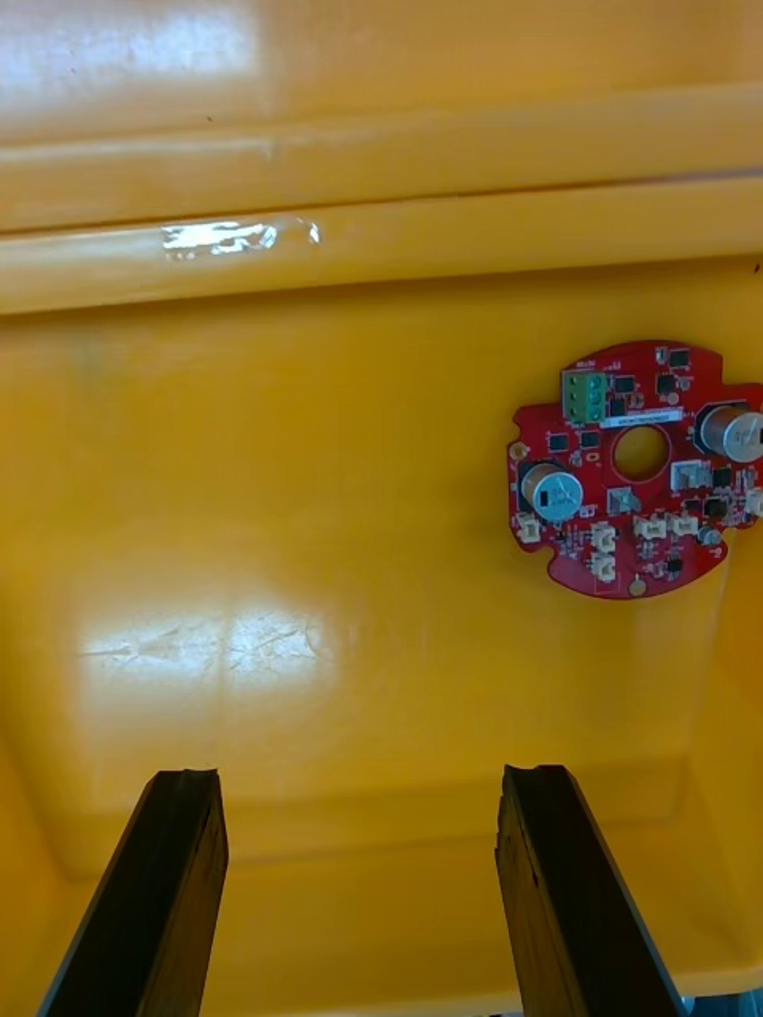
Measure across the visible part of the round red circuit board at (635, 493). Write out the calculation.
Real size ≈ 8.9 cm
Edges: (635, 342), (635, 596)
Size in the image = 596 - 342 = 254 px
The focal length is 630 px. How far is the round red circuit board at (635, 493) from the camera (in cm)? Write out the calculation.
Depth = focal length × real size / size in the image = 630 × 8.9 / 254 = 22.1 cm
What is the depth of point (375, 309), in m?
0.193
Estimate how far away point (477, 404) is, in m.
0.208
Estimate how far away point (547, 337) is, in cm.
20.0
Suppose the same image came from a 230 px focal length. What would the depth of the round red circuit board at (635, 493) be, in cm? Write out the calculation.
Depth = focal length × real size / size in the image = 230 × 8.9 / 254 = 8.1 cm
